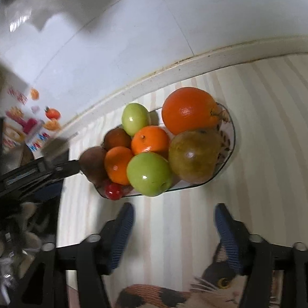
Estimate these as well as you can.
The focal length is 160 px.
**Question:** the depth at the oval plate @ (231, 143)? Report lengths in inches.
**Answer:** 7.7 in

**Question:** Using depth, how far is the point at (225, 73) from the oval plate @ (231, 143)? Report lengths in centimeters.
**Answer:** 19.1 cm

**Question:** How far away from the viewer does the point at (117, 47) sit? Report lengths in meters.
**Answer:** 0.288 m

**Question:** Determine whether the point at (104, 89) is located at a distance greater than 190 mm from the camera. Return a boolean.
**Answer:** true

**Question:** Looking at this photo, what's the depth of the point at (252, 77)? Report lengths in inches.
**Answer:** 9.9 in

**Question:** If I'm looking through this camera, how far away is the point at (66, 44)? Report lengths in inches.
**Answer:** 10.2 in

